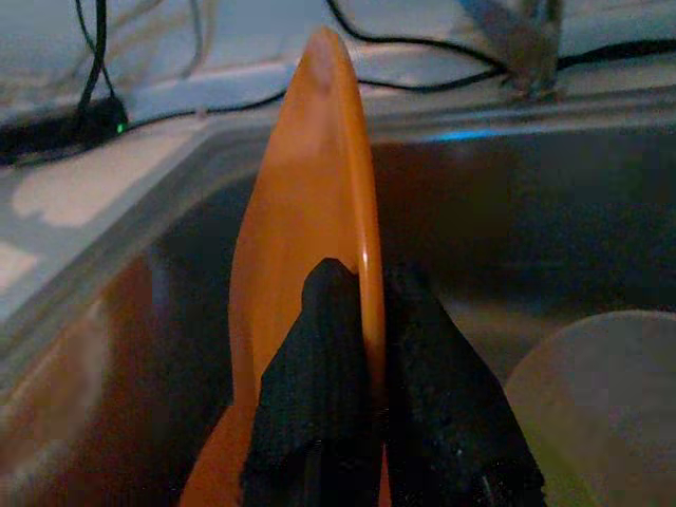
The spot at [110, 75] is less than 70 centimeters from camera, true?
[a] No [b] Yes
[b]

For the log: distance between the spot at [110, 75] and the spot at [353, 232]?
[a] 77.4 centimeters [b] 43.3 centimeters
[b]

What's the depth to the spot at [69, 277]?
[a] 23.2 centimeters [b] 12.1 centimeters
[a]

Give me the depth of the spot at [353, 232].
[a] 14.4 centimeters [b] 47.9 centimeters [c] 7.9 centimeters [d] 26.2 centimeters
[c]

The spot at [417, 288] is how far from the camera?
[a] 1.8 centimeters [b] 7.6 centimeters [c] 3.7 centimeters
[b]

